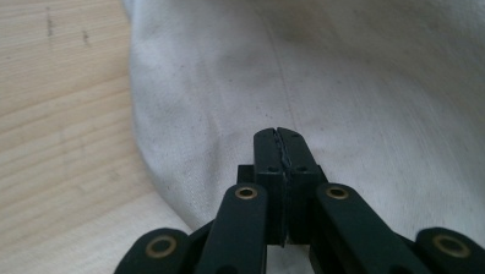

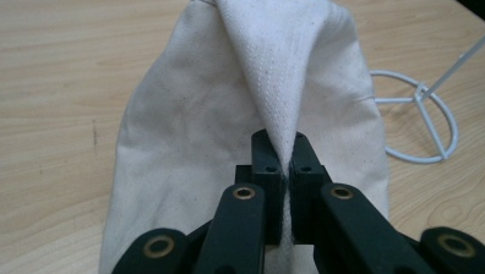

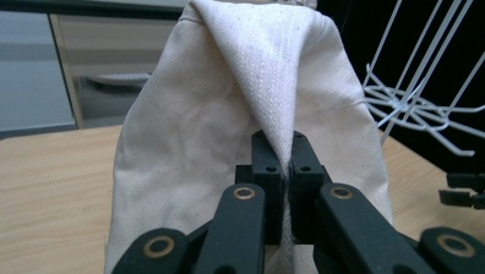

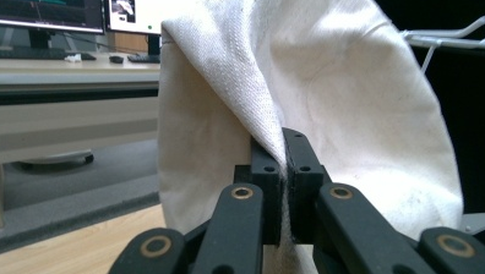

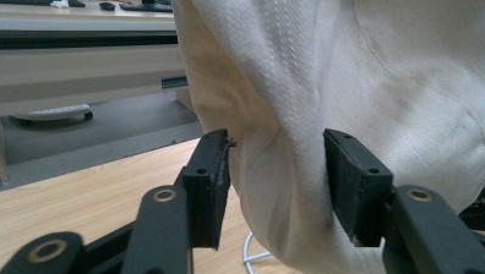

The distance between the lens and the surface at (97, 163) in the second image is 0.23 meters.
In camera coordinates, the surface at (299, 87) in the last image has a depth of 0.09 meters.
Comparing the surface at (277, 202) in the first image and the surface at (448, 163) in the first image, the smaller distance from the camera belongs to the surface at (277, 202) in the first image.
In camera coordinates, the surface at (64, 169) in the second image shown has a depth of 0.23 meters.
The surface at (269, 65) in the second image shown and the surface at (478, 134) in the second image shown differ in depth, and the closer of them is the surface at (269, 65) in the second image shown.
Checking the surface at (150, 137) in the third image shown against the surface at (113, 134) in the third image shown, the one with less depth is the surface at (150, 137) in the third image shown.
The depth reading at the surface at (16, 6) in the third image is 0.84 meters.
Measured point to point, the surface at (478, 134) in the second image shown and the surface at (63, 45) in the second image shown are 0.50 meters apart.
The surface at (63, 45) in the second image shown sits 0.31 meters from the camera.
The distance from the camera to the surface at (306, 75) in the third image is 0.15 meters.
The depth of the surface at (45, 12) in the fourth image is 1.37 meters.
